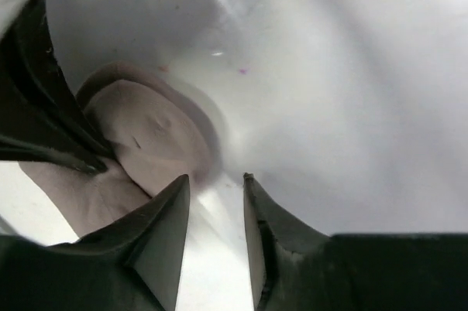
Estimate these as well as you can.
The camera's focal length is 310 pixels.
Relative to the jaws, the side-to-side position of the taupe sock at (159, 145) is 2.9 centimeters to the left.
Only counting the approach direction, the taupe sock at (159, 145) is forward of the fingertip plane by 1.6 centimeters.
